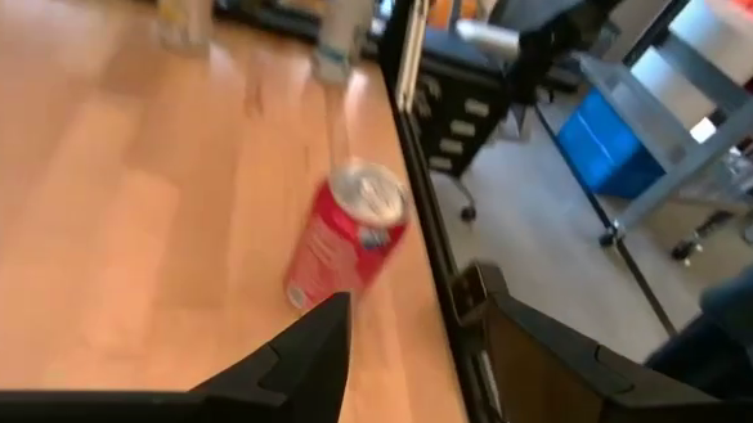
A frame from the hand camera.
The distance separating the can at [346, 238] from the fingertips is 14.5 cm.
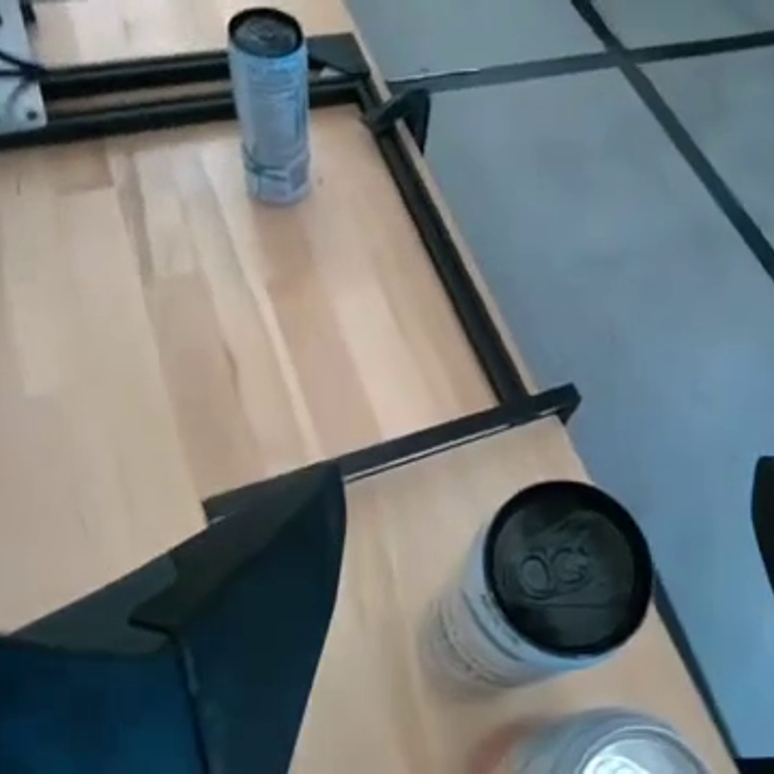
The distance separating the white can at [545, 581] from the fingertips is 11.0 cm.
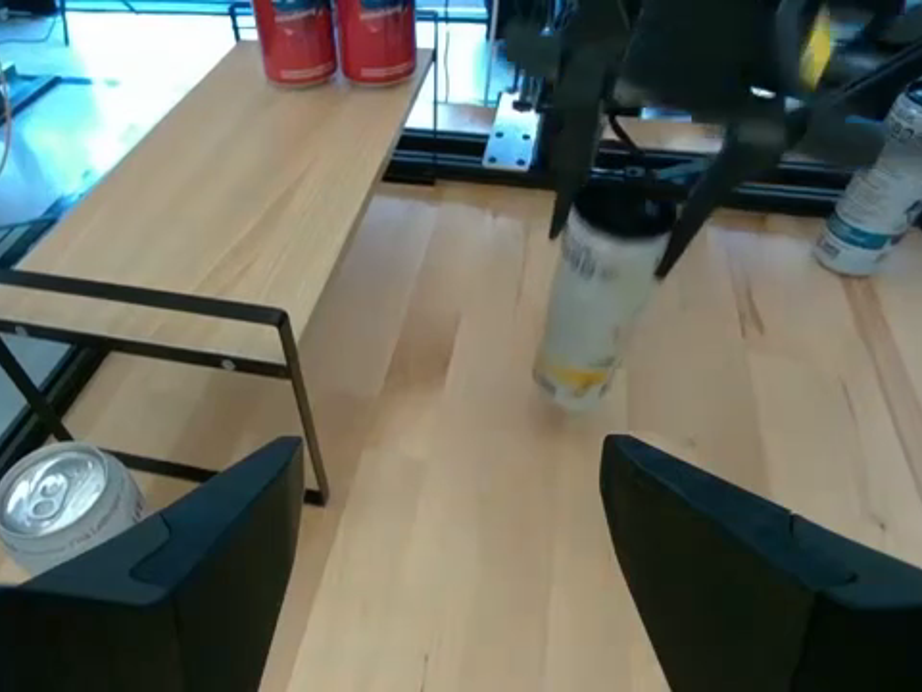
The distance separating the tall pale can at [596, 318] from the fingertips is 27.8 cm.
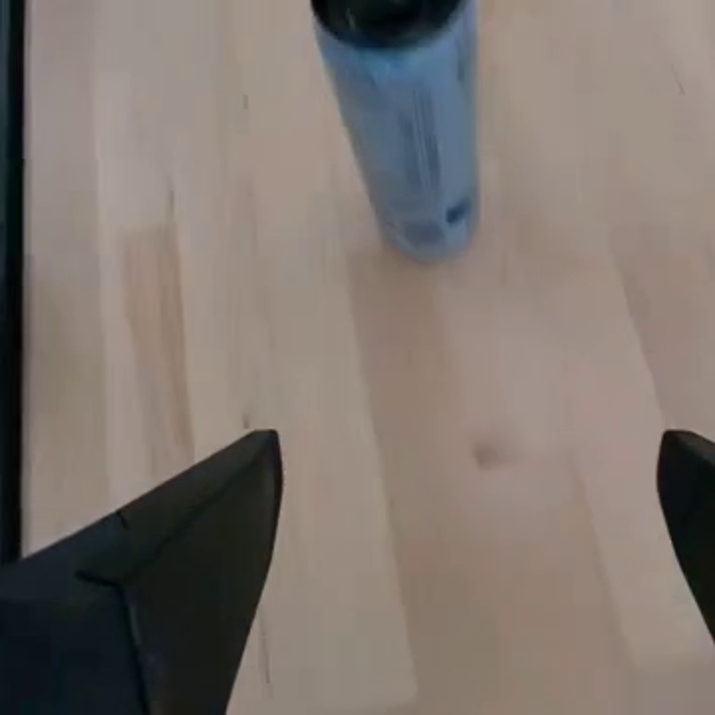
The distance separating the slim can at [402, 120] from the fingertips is 17.0 cm.
